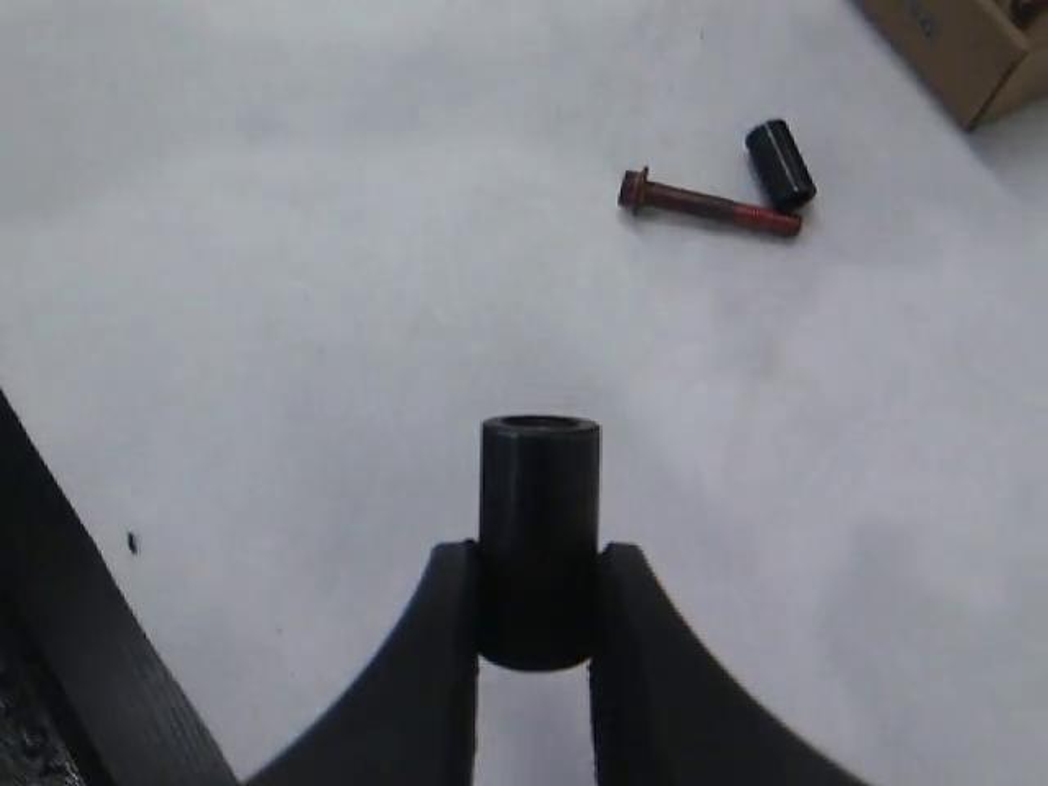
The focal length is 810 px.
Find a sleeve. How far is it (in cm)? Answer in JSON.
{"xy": [539, 474], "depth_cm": 11.0}
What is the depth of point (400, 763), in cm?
6.9
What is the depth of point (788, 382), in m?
0.319
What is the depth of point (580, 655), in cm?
11.2
